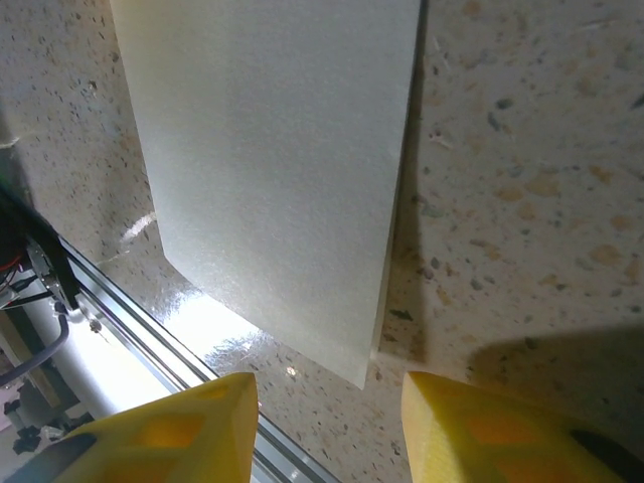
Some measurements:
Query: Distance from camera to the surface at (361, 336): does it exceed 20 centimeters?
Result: no
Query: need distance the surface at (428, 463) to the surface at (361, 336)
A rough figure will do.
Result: 4 centimeters
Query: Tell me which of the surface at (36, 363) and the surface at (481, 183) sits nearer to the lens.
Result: the surface at (481, 183)
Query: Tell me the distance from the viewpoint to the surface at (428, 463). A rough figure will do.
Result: 7 centimeters
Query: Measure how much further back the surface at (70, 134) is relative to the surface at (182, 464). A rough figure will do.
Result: 12 centimeters
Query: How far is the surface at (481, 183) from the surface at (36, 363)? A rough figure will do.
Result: 36 centimeters
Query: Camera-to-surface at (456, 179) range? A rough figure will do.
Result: 7 centimeters
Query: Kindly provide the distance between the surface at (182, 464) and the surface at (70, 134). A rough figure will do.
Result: 17 centimeters
